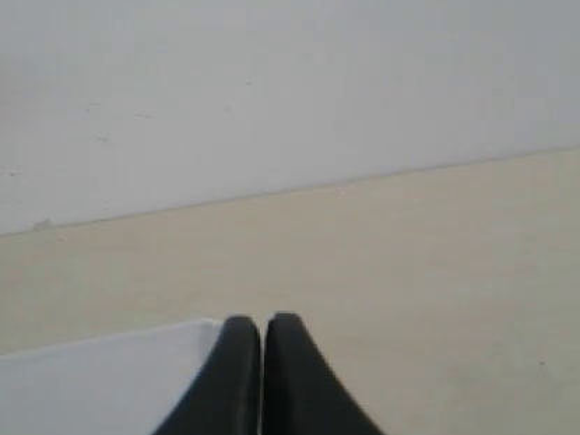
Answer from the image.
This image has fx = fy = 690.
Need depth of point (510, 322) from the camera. Measured from the camera, point (510, 322) is 51.2 cm away.
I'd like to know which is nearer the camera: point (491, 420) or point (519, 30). Between point (491, 420) and point (519, 30), the lens is nearest to point (491, 420).
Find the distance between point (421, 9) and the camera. The estimated depth of point (421, 9) from the camera is 63.2 cm.
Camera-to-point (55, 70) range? The estimated depth of point (55, 70) from the camera is 62.8 cm.
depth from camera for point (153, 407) Seen from the camera, point (153, 407) lies at a depth of 47.9 cm.
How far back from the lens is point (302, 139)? The depth of point (302, 139) is 69.0 cm.
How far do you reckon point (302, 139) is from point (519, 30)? As the crow flies, point (302, 139) to point (519, 30) is 22.9 cm.
